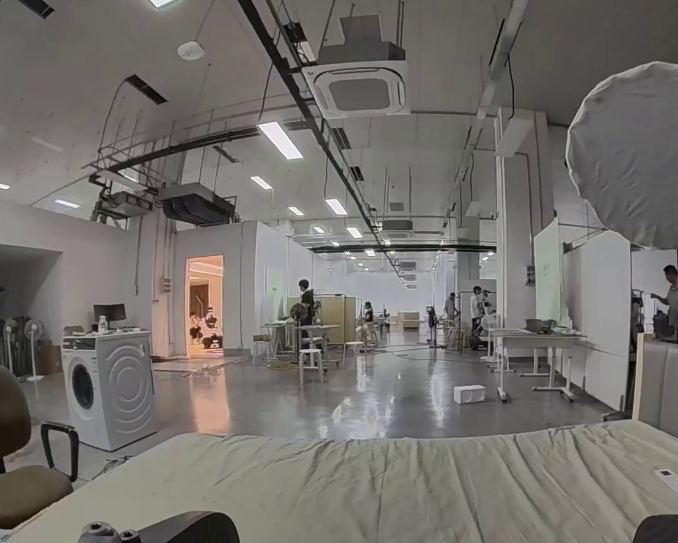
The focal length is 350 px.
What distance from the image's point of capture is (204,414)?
130.49 inches

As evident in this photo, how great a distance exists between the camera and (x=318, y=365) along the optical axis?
5.256m

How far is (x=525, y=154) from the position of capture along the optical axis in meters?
5.965

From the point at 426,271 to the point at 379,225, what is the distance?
5.550 feet

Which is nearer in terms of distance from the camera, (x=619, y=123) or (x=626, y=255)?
(x=619, y=123)

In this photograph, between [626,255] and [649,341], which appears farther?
[626,255]

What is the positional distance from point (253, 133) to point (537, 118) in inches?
204.52

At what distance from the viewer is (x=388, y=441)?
45.13 inches

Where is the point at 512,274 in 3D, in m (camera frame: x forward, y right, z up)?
(5.690, 3.051, 0.032)

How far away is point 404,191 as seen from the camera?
28.662 feet

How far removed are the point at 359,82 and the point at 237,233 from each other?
5.118m

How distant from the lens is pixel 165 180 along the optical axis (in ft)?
24.405

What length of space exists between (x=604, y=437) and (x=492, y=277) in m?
6.946

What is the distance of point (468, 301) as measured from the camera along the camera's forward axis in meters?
7.253

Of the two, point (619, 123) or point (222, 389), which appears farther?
point (222, 389)

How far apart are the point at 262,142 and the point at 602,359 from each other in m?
7.226

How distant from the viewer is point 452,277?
7593 millimetres

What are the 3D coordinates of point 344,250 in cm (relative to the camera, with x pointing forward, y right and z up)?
(804.2, 10.7, 48.2)

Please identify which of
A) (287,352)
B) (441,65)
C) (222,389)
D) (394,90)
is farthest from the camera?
(287,352)

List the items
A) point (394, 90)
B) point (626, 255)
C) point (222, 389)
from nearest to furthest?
point (626, 255) < point (394, 90) < point (222, 389)

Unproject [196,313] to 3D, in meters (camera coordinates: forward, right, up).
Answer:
(7.702, -3.302, -0.808)

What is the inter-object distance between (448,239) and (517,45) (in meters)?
4.698

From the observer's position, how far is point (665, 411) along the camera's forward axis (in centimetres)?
79.6
